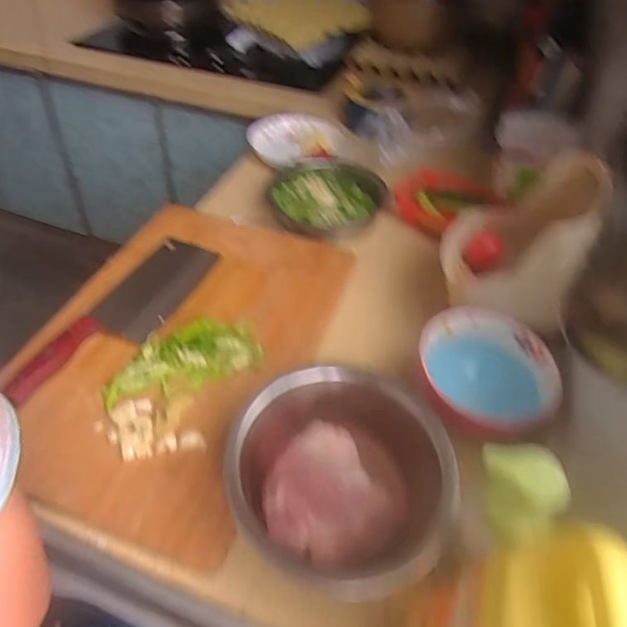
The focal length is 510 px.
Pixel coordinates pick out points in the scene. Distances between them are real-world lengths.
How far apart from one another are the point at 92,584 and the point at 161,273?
38.8 cm

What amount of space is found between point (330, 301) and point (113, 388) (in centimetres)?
28.7

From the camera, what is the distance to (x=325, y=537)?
426 millimetres

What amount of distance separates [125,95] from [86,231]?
0.677m

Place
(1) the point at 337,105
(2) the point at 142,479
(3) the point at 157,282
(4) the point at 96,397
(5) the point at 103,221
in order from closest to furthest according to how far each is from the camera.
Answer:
(2) the point at 142,479
(4) the point at 96,397
(3) the point at 157,282
(1) the point at 337,105
(5) the point at 103,221

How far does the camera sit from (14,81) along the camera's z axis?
1.438m

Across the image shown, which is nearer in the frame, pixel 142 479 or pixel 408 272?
pixel 142 479

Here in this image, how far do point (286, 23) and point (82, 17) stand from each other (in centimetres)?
77.1

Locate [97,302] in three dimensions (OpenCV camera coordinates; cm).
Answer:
(-29.5, -1.7, 68.8)

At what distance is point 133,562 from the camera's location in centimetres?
45.8

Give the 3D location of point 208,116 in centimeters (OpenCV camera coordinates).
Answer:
(-27.9, -52.5, 129.4)

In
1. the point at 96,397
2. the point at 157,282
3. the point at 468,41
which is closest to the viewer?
the point at 96,397

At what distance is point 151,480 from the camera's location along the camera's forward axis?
0.489m

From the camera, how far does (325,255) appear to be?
708 mm

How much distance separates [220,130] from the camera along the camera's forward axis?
1.307 meters

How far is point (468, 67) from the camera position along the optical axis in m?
1.351

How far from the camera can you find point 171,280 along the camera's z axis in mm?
707

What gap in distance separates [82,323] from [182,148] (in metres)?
0.942

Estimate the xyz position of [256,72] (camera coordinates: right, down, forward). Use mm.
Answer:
(-159, -681, 1358)

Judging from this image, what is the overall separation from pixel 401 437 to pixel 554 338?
0.683 feet

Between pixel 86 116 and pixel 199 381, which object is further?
pixel 86 116

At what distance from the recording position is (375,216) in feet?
2.593

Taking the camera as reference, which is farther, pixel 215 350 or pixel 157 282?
pixel 157 282
